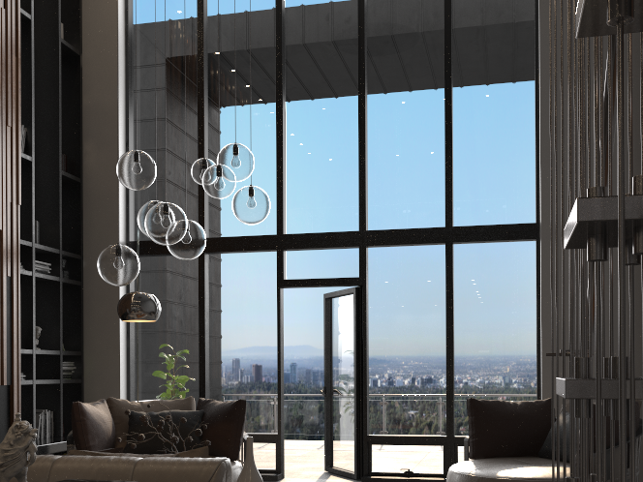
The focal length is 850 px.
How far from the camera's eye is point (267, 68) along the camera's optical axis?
9196mm

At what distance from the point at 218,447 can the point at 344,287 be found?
65.4 feet

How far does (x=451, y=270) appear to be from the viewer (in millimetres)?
8368

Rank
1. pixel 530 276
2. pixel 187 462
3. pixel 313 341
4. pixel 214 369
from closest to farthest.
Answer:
pixel 187 462 < pixel 530 276 < pixel 214 369 < pixel 313 341

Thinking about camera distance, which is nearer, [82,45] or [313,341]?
[82,45]

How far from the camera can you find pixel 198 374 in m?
8.88

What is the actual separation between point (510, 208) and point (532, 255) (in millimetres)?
501

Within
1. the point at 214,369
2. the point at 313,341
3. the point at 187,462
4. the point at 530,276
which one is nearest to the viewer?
the point at 187,462

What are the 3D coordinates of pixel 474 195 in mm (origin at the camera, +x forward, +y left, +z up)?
(8537, -1505, 435)

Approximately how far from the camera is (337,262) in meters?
8.74

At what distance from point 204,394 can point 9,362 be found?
7.08 feet

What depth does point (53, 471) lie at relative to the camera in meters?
2.96

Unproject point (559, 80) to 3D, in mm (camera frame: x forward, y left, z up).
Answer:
(8259, -2205, 1461)

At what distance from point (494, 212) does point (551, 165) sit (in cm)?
621

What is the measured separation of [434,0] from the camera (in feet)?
29.3

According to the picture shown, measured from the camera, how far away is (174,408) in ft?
23.8

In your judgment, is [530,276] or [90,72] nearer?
[530,276]

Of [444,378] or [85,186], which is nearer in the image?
[444,378]

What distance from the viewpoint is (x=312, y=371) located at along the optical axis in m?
26.3

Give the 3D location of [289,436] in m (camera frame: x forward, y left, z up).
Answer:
(26.13, 1.02, -6.15)

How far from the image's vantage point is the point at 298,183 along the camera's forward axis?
8.95m

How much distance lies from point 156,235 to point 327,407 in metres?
4.93

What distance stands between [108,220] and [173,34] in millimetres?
2127
